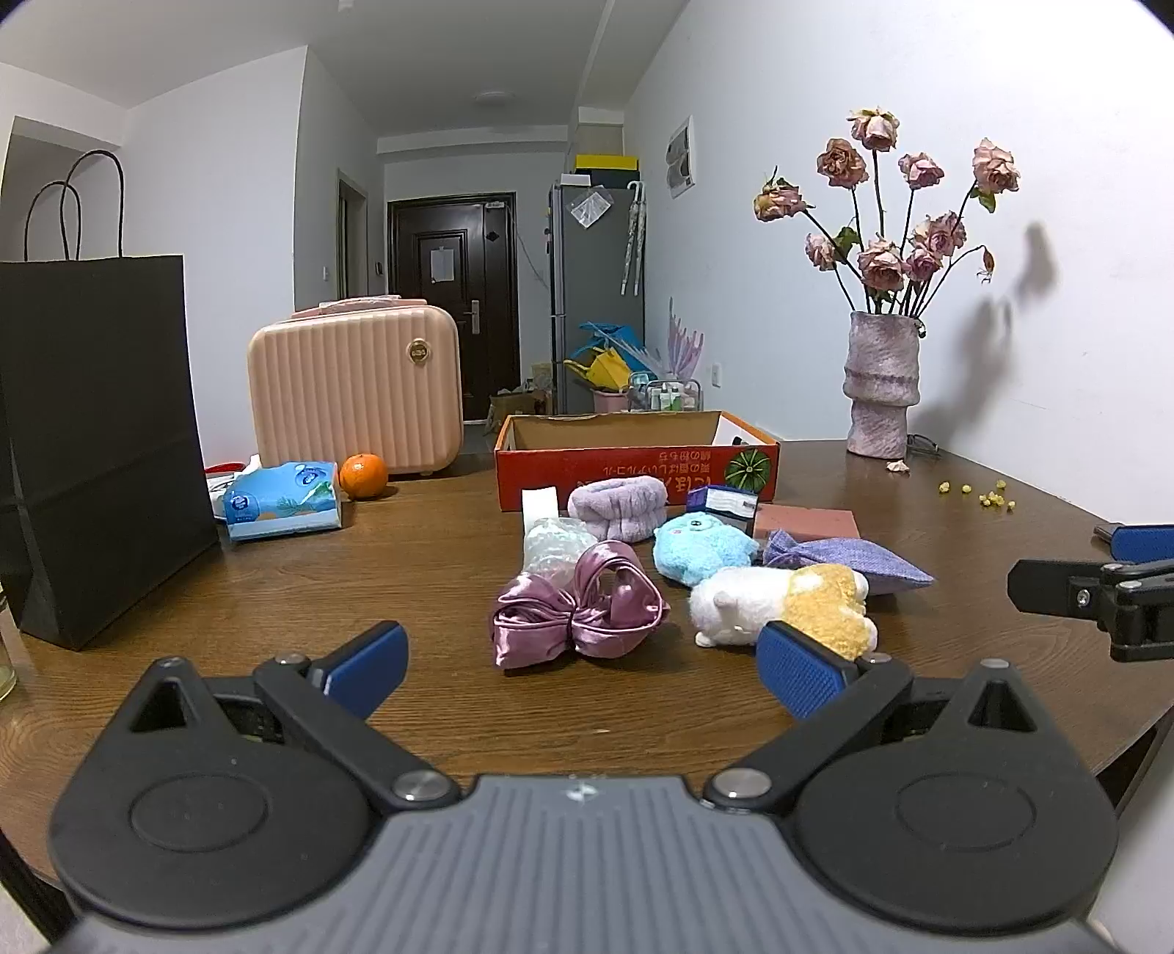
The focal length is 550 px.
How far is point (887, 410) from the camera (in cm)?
78.9
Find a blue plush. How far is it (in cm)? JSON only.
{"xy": [695, 544], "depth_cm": 43.4}
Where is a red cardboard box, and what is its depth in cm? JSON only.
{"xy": [523, 459], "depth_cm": 59.0}
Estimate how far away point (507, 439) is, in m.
0.678
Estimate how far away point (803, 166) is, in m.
1.252
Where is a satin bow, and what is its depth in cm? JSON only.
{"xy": [540, 621], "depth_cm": 33.8}
